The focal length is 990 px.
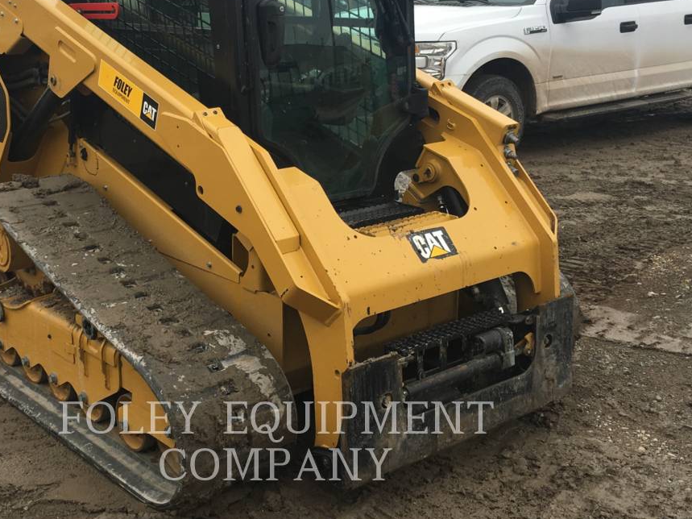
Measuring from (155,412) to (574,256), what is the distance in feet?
12.6

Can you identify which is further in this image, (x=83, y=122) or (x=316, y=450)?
(x=83, y=122)

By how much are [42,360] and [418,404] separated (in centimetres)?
161

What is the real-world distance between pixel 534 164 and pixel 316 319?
615cm

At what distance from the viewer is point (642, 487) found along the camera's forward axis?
377 centimetres

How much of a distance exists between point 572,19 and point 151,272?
616 cm

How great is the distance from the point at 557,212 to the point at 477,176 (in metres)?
3.50

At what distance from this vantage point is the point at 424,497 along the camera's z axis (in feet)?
12.0

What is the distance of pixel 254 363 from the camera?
11.1 feet

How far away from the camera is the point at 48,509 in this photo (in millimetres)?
3474

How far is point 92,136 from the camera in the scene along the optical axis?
427 centimetres

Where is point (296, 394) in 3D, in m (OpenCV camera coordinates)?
(-0.19, 0.51, 3.75)

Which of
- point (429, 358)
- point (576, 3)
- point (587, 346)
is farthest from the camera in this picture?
point (576, 3)

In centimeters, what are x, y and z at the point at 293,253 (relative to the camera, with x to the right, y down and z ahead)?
(-18, -2, 330)

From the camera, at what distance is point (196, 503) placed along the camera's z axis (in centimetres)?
340

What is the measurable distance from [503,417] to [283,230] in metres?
1.21

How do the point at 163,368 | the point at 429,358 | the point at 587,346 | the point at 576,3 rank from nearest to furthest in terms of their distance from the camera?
1. the point at 163,368
2. the point at 429,358
3. the point at 587,346
4. the point at 576,3

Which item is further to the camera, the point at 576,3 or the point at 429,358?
the point at 576,3

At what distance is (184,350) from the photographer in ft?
11.0

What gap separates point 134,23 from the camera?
159 inches

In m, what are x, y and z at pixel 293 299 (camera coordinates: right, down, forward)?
(-0.17, 0.13, 3.25)

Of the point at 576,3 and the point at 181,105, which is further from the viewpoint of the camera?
the point at 576,3

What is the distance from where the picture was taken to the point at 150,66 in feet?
12.7
